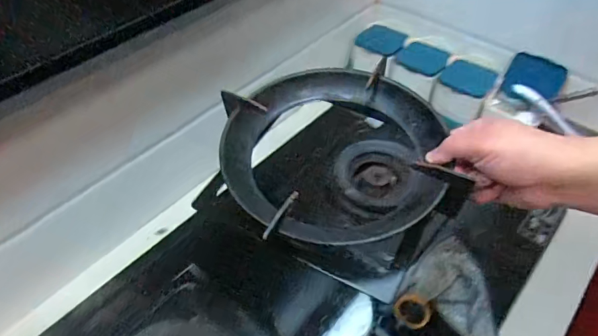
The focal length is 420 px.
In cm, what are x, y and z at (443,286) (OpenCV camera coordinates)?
(19.5, 16.0, 57.0)

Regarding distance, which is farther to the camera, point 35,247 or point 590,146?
point 35,247

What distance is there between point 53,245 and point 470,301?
704mm

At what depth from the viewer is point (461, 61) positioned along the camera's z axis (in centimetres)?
81.4

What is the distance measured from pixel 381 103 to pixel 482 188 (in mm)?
155

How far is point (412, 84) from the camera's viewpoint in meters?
0.795

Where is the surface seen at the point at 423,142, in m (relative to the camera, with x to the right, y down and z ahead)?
(0.144, -0.030, 0.489)

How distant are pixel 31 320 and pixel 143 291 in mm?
187

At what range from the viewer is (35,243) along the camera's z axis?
75.0 centimetres

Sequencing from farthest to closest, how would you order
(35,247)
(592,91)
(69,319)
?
(35,247) > (592,91) > (69,319)

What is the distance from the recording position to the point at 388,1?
92.0cm

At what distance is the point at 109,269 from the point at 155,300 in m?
0.153

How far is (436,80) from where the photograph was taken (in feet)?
2.577

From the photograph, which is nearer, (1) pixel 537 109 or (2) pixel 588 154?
(2) pixel 588 154

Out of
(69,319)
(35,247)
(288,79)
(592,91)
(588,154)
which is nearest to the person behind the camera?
(588,154)

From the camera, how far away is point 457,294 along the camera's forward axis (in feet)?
1.862

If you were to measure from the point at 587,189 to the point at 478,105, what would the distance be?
433 millimetres

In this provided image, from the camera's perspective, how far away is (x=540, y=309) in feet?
1.969

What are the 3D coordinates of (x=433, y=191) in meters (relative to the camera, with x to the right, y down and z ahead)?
(0.129, 0.022, 0.404)

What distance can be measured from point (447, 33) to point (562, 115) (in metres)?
0.261

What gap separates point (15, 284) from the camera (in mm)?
727

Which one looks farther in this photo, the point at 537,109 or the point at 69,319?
the point at 537,109

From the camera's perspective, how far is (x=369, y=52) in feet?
2.861
